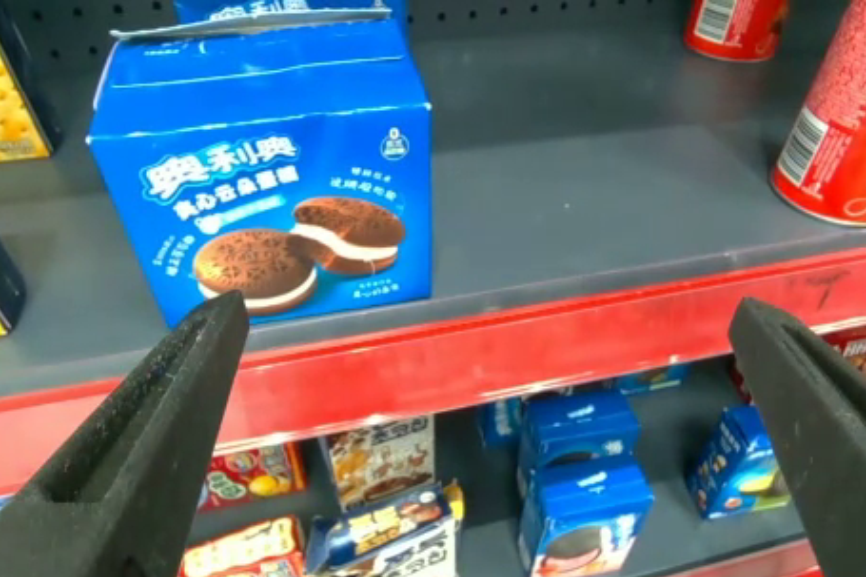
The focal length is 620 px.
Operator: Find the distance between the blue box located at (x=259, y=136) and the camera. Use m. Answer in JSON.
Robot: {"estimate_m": 0.204}
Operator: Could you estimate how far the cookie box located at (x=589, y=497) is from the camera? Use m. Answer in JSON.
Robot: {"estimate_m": 0.523}
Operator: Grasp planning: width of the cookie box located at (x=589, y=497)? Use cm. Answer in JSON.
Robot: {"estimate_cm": 12.1}
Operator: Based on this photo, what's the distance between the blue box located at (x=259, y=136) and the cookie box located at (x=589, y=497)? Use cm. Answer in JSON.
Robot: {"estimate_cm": 41.7}
